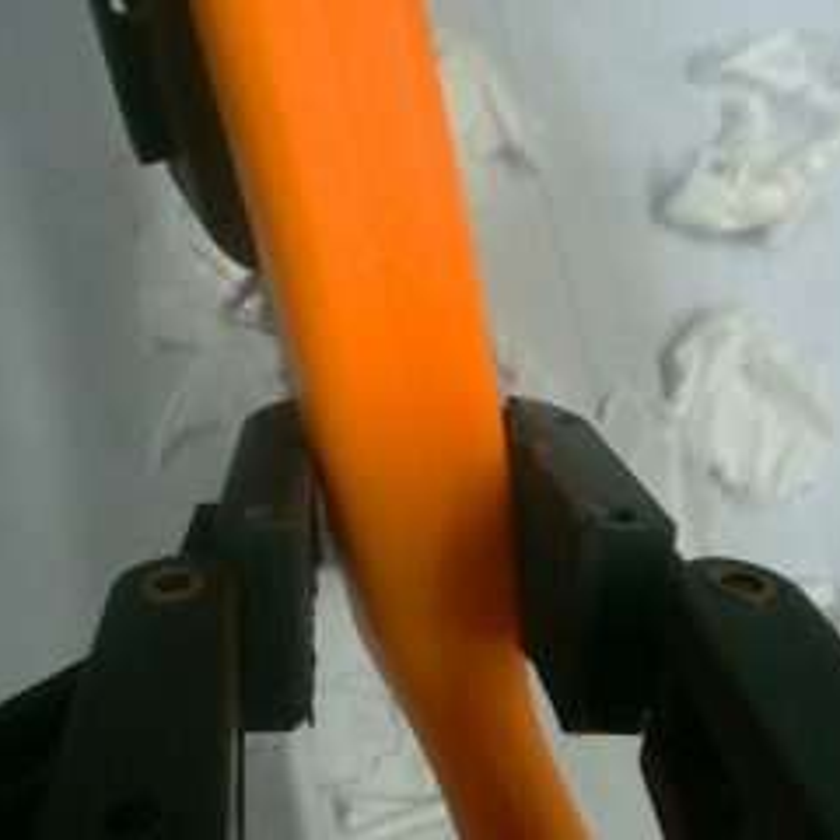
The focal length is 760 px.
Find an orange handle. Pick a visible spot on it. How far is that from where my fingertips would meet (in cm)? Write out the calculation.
Where the fingertips would meet: at (402, 463), depth ≈ 11.2 cm
Orange handle: at (320, 61), depth ≈ 7.4 cm
Ahead = object depth - fingertip depth = 7.4 - 11.2 = -3.8 cm
Right of the fingertips ≈ -1.1 cm
Down from the fingertips ≈ -4.1 cm
Distance = sqrt(ahead^2 + right^2 + down^2) = sqrt((-3.8)^2 + (-1.1)^2 + (-4.1)^2) = 5.7 cm
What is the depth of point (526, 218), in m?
0.21
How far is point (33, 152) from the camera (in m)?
0.19
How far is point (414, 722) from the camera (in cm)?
9.7
